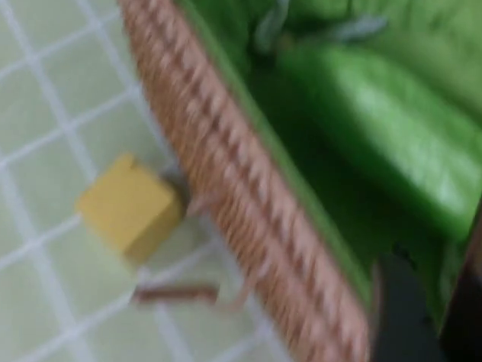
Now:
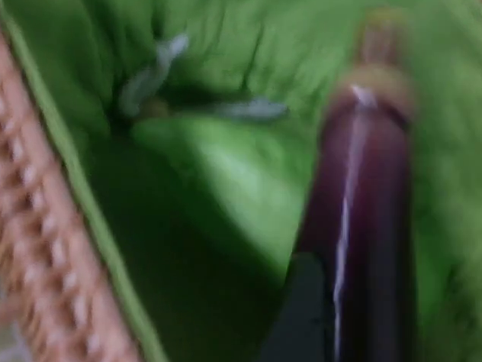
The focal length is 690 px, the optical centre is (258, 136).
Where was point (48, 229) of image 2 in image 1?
[236, 141]
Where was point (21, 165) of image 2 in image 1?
[208, 99]
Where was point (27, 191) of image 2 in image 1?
[214, 117]
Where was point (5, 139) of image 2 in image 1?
[194, 84]
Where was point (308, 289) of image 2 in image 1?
on the gripper
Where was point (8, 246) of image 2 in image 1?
[211, 157]
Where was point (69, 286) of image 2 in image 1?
[258, 177]
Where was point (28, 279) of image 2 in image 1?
[230, 177]
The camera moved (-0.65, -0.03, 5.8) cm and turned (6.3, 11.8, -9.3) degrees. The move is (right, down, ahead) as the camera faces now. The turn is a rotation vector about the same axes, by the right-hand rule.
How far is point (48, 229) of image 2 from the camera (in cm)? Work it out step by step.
Match in image 1: (236, 141)
Lens distortion: small
Without the rotation = (236, 141) rotated by (-6.3, -11.8, 9.3) degrees = (84, 203)
Parallax in x = 84 − 48 = 36 px
Pixels from centre = 84 − 258 = -174 px
Depth = (focal length × move right − pixels from centre × move ahead) / parallax = (690 × (-0.65) − (-174) × 5.8) / 36 = (-448.5 − (-1009.2)) / 36 = 560.7 / 36 = 15.6 cm
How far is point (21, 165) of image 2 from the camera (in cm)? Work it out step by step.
Match in image 1: (208, 99)
Lens distortion: small
Without the rotation = (208, 99) rotated by (-6.3, -11.8, 9.3) degrees = (62, 155)
Parallax in x = 62 − 21 = 41 px
Pixels from centre = 62 − 258 = -196 px
Depth = (focal length × move right − pixels from centre × move ahead) / parallax = (690 × (-0.65) − (-196) × 5.8) / 41 = (-448.5 − (-1136.8)) / 41 = 688.3 / 41 = 16.8 cm
